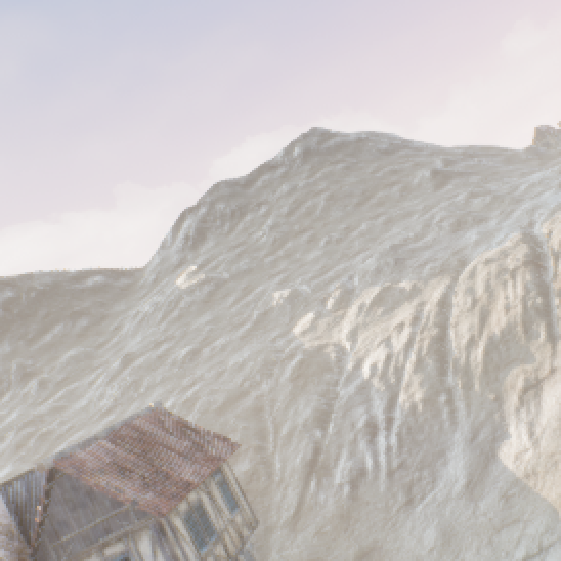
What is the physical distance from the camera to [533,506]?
112ft

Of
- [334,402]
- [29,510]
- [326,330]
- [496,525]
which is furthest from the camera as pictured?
[326,330]

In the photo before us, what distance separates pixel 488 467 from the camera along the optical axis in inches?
1546

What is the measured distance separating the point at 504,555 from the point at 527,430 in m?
9.18

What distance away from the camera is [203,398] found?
6783 cm

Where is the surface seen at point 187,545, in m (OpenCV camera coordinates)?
(-2.66, 8.23, 21.75)

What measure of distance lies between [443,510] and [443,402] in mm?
9560

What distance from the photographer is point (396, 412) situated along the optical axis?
49.2 meters

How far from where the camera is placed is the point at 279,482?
5033 centimetres

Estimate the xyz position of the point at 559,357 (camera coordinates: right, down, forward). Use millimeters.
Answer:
(19106, 5224, 42256)

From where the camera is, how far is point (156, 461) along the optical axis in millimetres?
23900

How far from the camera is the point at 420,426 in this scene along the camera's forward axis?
45.9 m

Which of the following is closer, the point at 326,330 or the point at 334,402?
the point at 334,402

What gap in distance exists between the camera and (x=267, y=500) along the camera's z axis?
4940 centimetres

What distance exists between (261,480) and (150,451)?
1137 inches

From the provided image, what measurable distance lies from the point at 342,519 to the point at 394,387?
39.9ft

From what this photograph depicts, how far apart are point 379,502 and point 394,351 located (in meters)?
17.0

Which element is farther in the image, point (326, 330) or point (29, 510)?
point (326, 330)

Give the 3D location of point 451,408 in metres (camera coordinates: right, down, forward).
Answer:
(12.48, 9.12, 46.00)

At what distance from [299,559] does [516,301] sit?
24593 millimetres

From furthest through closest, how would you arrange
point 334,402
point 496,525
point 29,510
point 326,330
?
point 326,330, point 334,402, point 496,525, point 29,510

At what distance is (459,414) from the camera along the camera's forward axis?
4509cm
